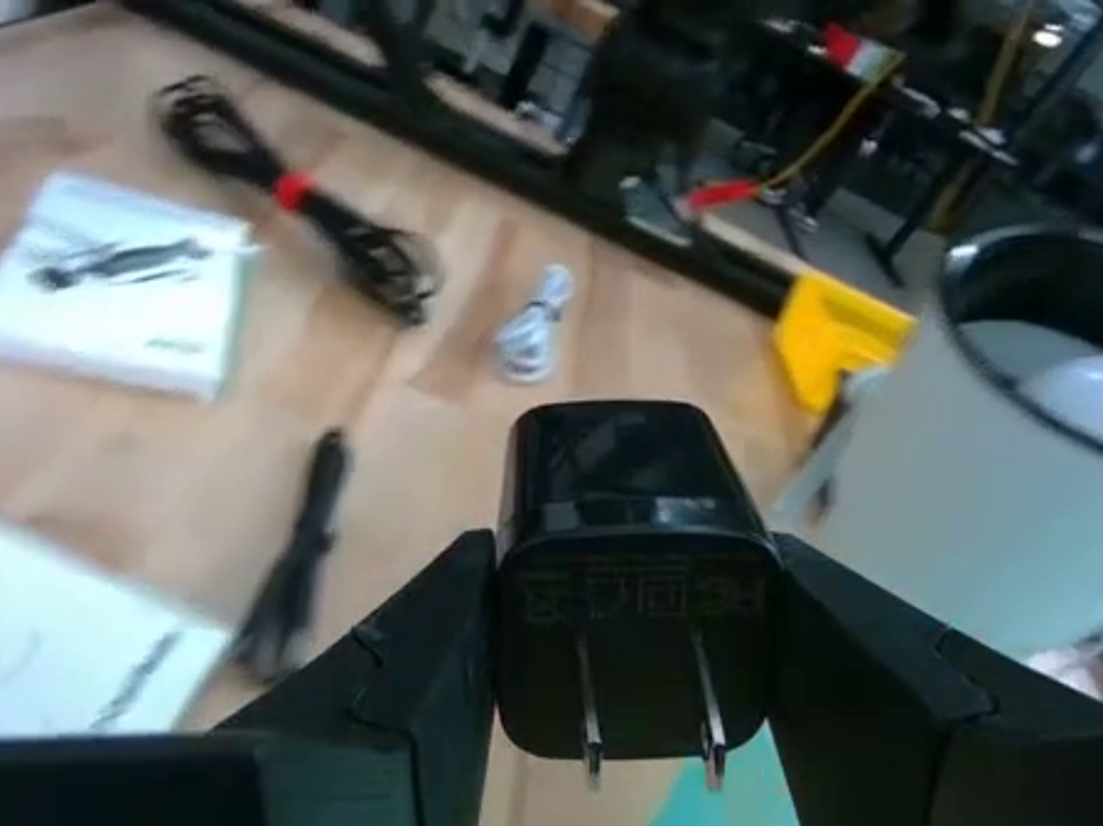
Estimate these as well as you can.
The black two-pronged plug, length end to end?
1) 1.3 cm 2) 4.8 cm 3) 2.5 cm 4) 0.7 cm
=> 2
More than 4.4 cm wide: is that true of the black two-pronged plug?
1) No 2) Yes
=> 1
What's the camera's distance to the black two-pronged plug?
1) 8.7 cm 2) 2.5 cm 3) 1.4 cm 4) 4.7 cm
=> 1
